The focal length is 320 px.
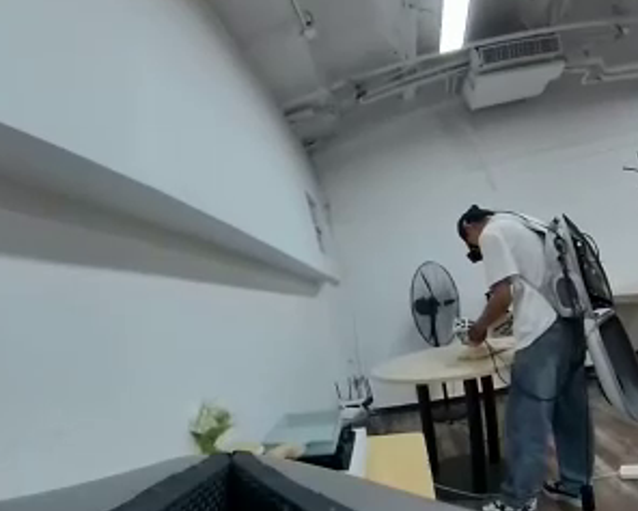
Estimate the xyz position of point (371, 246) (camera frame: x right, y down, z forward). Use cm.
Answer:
(55.9, -9.3, 355.4)

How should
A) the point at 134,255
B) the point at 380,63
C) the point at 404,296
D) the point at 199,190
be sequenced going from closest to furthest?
the point at 134,255 < the point at 199,190 < the point at 380,63 < the point at 404,296

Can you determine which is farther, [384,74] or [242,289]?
[384,74]

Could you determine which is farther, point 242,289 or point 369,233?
point 369,233

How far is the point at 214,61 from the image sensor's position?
56.71 inches

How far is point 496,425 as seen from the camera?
1874mm

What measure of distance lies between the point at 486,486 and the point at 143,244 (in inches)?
77.74

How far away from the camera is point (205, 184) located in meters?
0.939

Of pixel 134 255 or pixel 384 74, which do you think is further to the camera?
pixel 384 74

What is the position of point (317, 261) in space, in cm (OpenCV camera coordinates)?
(-0.5, 4.7, 244.6)

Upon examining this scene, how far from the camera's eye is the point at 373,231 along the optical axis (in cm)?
357.0

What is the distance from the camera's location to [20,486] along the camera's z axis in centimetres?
29.8

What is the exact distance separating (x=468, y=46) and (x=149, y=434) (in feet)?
10.918

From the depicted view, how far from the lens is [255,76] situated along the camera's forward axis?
7.582ft

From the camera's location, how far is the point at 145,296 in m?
0.760

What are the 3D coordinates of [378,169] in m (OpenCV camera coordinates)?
(0.660, -0.937, 3.660)

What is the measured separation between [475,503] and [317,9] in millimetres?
3190

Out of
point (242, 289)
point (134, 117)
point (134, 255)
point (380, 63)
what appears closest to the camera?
point (134, 117)

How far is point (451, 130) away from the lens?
353.4 centimetres

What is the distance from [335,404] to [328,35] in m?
2.960

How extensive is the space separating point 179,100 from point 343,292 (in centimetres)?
283.2

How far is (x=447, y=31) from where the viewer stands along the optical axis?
7.189 feet

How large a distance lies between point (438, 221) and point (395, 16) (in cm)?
191.7
